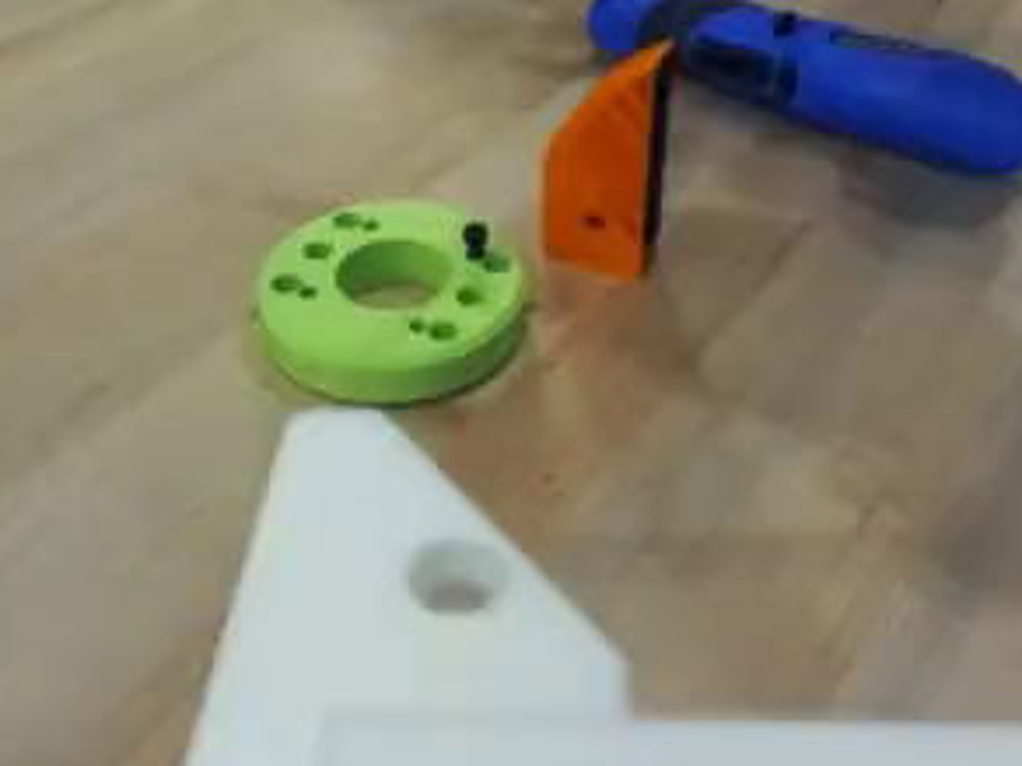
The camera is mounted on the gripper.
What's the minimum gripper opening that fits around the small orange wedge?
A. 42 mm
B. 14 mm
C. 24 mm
A
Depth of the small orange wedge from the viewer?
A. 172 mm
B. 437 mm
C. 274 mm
B
